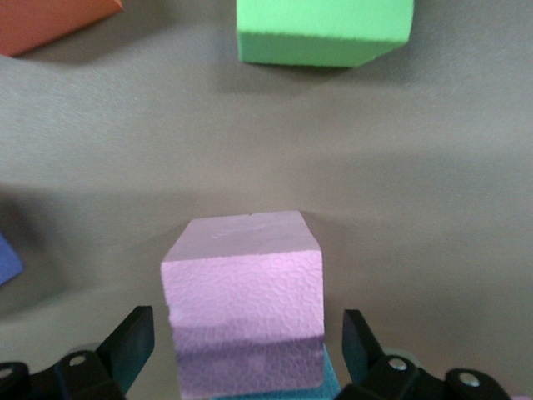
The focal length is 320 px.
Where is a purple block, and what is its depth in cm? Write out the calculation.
Pixel: (241, 275)
Opposite edges: (169, 311), (322, 298)
Size in pixels = sqrt((322 - 169)^2 + (311 - 298)^2) = 154 px
Actual size ≈ 5.6 cm
Distance = focal length * actual size / size in pixels = 320 * 5.6 / 154 = 11.6 cm
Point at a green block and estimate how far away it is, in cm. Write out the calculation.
Pixel: (291, 32)
Opposite edges: (237, 33), (409, 33)
Size in pixels = 409 - 237 = 172 px
Actual size ≈ 5.8 cm
Distance = focal length * actual size / size in pixels = 320 * 5.8 / 172 = 10.8 cm
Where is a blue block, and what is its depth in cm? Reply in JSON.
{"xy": [10, 262], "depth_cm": 17.2}
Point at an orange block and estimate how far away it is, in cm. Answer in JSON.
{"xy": [30, 22], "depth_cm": 13.8}
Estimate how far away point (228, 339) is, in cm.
12.0
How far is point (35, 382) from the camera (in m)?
0.10
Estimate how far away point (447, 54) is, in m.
0.17
